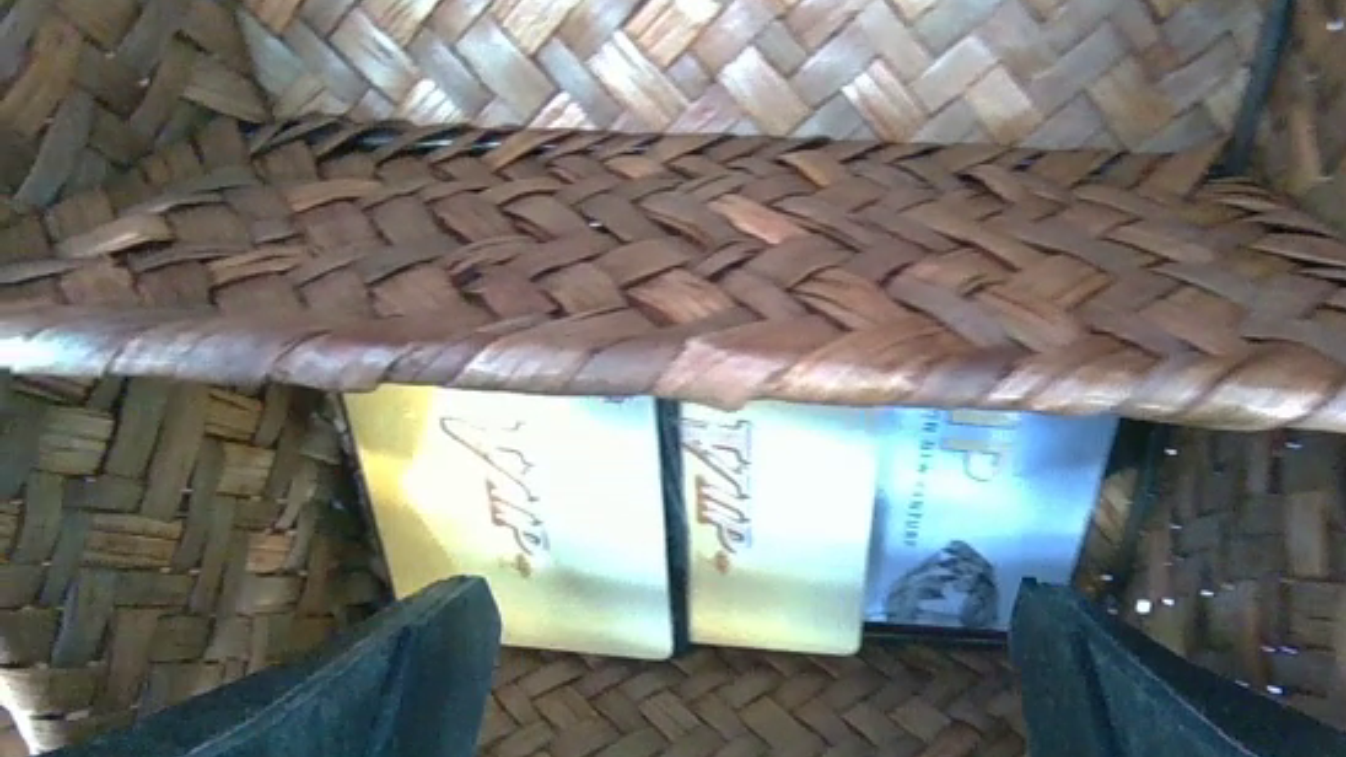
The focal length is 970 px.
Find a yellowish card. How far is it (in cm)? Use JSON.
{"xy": [777, 475], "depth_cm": 17.9}
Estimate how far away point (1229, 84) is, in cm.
14.1
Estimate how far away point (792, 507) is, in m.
0.183
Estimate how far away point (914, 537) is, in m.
0.188
